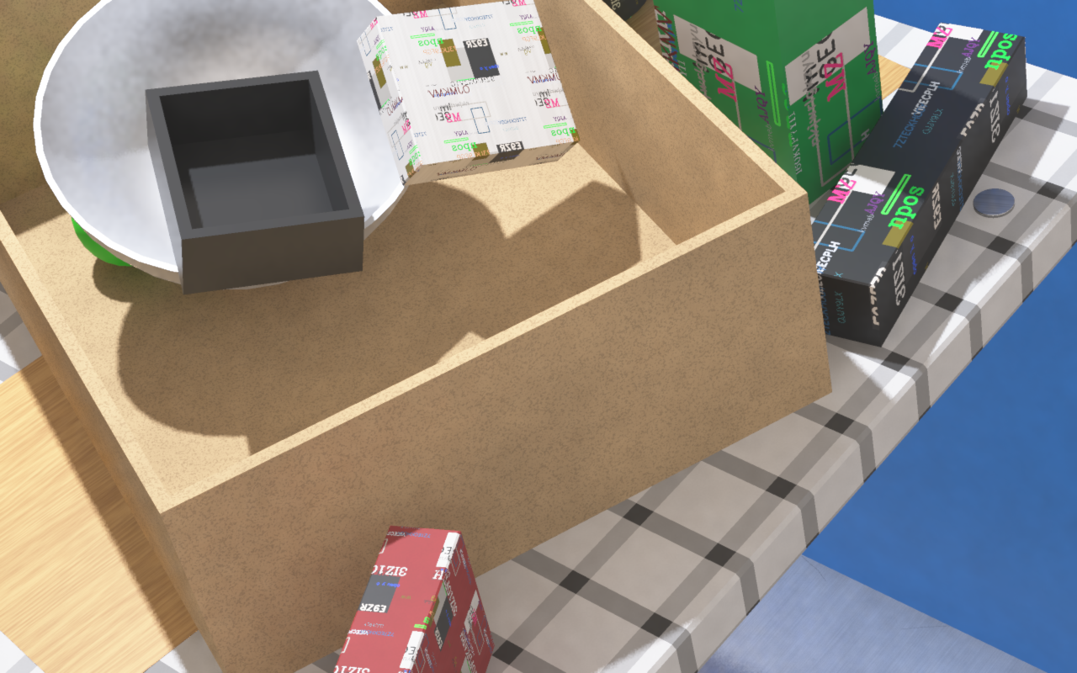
How far apart, point to point, are the box at (467, 90) and the tray at (253, 182)?
A. 214 mm
B. 110 mm

B

What is the depth value of the box at (467, 90)?
A. 793 mm
B. 1117 mm

B

The tray at (253, 182) — depth?
A. 1118 mm
B. 740 mm
C. 324 mm
D. 489 mm

A

What's the depth of the coin at (994, 203) in this frame?
A. 531 mm
B. 1144 mm
C. 247 mm

B

Give me the range from the camera to pixel (354, 532).
A. 979 mm
B. 476 mm

A

Which is farther from the spot the photo was taken from, pixel (245, 524) or pixel (654, 168)?
A. pixel (654, 168)
B. pixel (245, 524)

A

